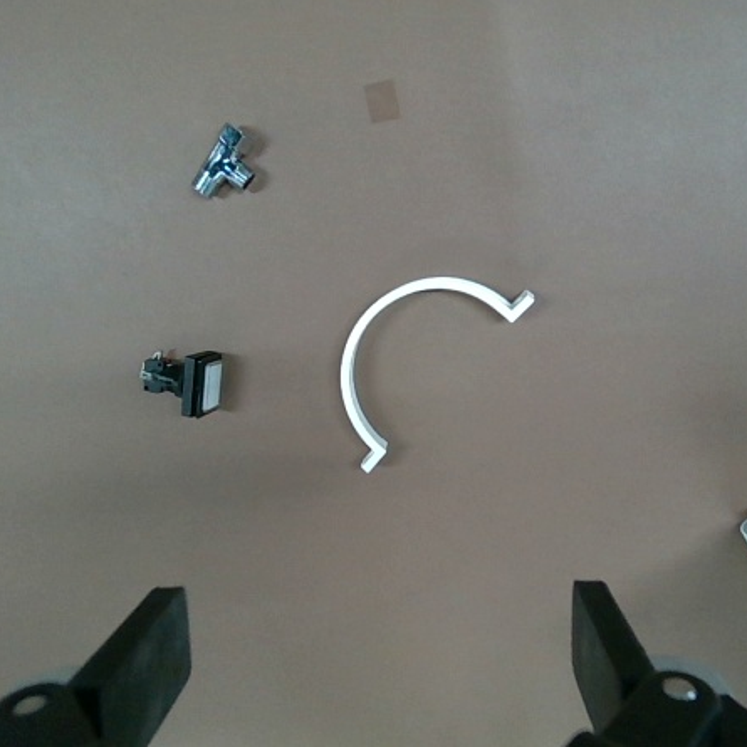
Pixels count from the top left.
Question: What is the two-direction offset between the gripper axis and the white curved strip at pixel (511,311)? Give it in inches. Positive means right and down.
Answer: [3.1, -2.5]

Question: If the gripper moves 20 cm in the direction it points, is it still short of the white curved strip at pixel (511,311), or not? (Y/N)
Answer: Y

